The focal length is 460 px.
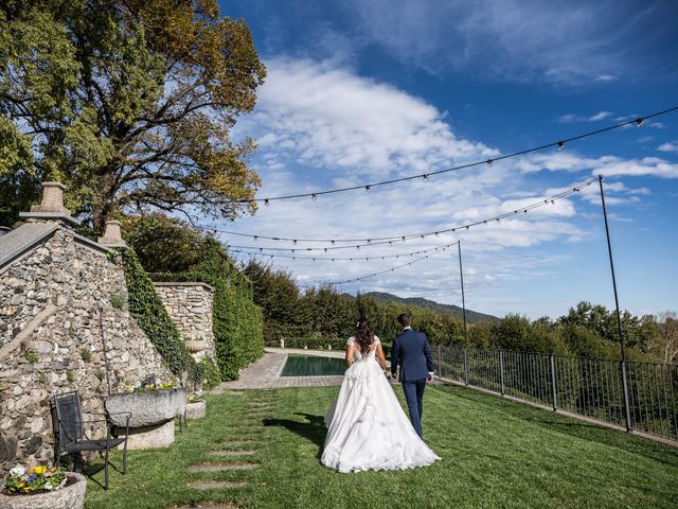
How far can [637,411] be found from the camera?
483 inches

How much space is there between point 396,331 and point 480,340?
13.4 m

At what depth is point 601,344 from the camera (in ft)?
64.4

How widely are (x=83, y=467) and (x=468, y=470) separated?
4418 mm

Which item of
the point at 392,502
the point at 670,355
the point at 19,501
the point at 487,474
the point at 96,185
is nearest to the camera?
the point at 19,501

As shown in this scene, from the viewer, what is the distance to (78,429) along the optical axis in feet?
17.4

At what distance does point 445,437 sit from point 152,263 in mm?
13974

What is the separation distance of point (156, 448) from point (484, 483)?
4.28 meters

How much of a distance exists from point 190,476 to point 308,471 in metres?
1.26

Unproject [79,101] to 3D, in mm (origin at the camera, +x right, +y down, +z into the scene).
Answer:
(-7154, -4228, 12578)

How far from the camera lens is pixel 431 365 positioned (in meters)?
6.06

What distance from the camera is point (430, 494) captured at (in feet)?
13.6

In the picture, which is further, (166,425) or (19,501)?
(166,425)

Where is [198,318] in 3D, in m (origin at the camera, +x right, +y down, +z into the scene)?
(-4.31, 1.97, 13.97)

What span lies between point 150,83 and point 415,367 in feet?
38.8

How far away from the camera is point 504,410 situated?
9.51m

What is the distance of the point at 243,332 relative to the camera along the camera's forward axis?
18.7 m

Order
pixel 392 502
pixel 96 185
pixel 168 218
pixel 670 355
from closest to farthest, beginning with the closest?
pixel 392 502 < pixel 96 185 < pixel 168 218 < pixel 670 355

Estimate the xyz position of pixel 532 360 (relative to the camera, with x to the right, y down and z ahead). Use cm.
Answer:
(469, 256, 1105)

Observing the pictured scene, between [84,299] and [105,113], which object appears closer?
[84,299]

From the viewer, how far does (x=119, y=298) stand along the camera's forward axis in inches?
318

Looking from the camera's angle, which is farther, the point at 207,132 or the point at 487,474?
the point at 207,132

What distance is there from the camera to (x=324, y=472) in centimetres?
487
